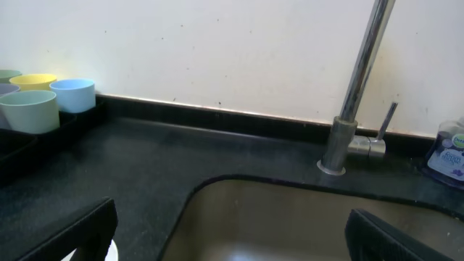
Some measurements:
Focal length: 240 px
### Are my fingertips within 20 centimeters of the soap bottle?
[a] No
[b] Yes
a

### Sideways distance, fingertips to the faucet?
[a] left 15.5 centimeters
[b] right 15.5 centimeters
b

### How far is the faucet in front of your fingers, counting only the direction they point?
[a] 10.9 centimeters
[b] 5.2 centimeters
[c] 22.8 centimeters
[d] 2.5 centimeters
c

